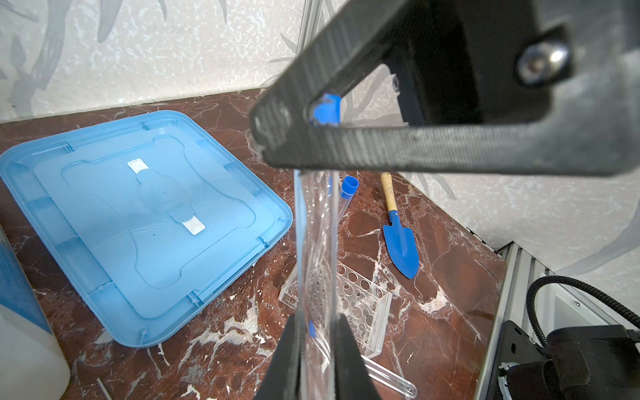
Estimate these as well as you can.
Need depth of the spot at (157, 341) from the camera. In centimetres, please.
around 22.4 centimetres
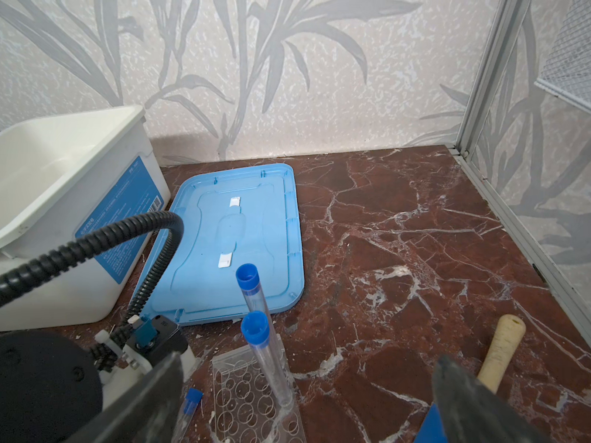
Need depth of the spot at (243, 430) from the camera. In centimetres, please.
around 25.0 centimetres
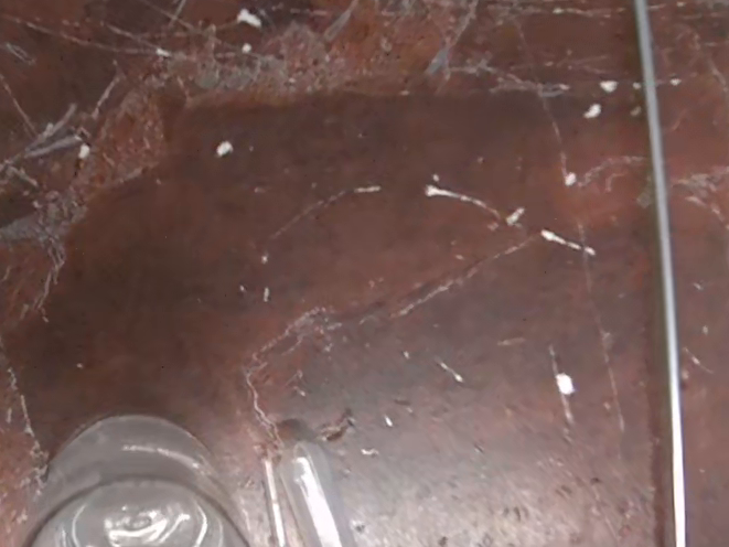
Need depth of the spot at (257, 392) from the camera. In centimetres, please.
around 17.2 centimetres
